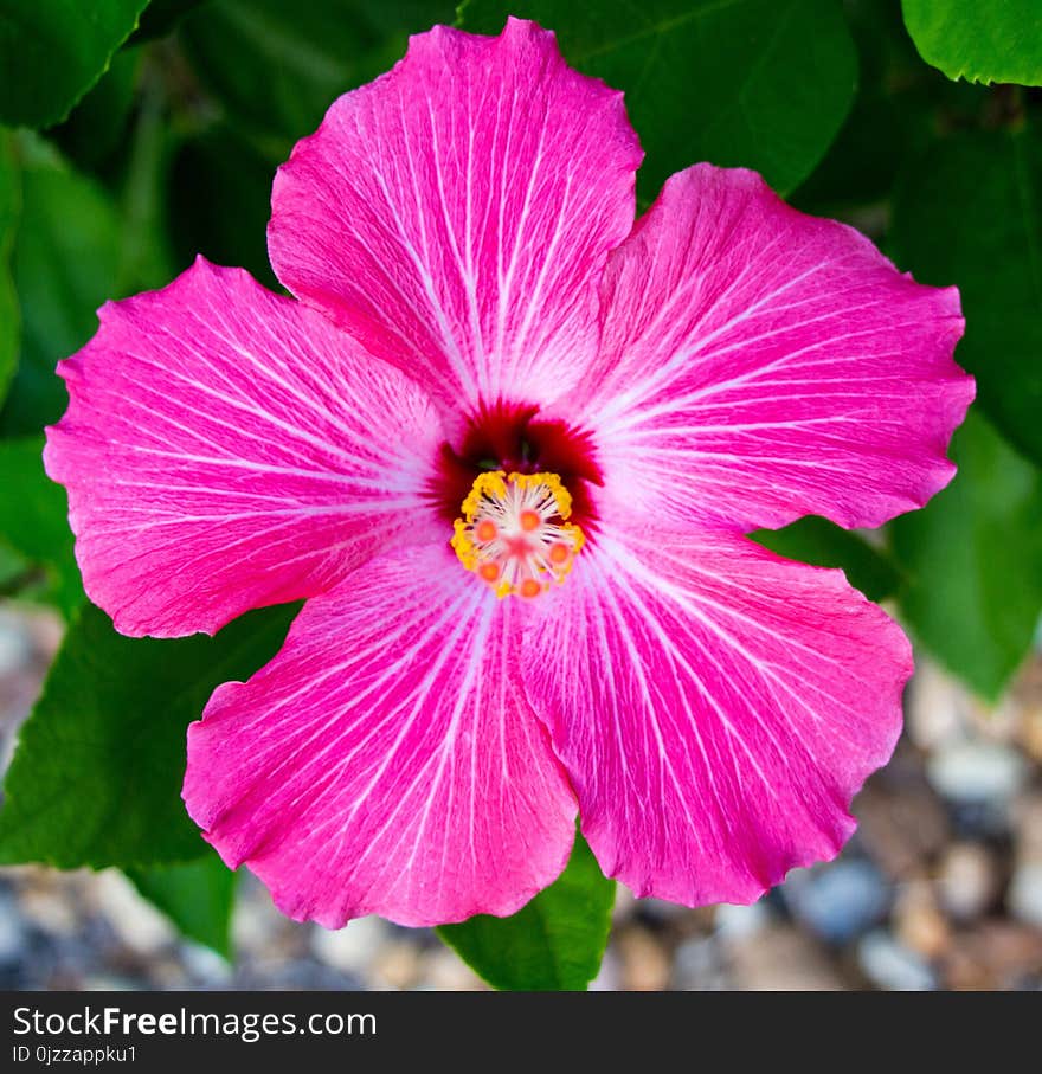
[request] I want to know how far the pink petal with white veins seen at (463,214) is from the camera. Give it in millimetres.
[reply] approximately 263 millimetres
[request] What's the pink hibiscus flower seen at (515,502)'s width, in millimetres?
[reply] approximately 128 millimetres
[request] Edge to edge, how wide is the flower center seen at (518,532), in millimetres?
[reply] approximately 19 millimetres
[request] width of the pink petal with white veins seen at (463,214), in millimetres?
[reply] approximately 52 millimetres
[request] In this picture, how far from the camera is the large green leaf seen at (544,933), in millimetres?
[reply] approximately 317 millimetres
